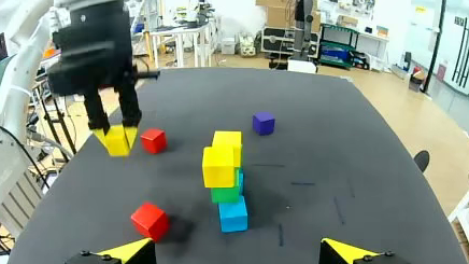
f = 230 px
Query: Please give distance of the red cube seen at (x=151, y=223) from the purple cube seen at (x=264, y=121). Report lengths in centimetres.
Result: ~26.0 cm
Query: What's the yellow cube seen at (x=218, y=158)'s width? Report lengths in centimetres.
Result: Looks like 2.9 cm.
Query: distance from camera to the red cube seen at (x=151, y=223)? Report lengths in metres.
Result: It's about 0.225 m away.
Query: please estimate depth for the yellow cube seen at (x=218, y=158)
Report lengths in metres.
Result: Approximately 0.218 m.
